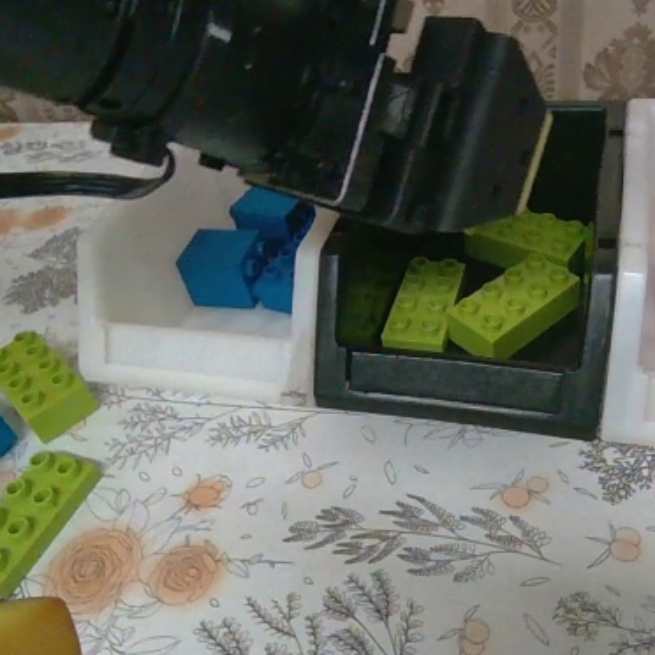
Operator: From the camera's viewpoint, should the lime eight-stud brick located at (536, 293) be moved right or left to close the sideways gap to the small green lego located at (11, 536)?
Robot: left
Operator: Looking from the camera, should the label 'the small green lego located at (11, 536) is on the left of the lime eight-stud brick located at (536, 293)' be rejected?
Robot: no
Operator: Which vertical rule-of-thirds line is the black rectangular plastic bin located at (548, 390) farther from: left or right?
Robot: left
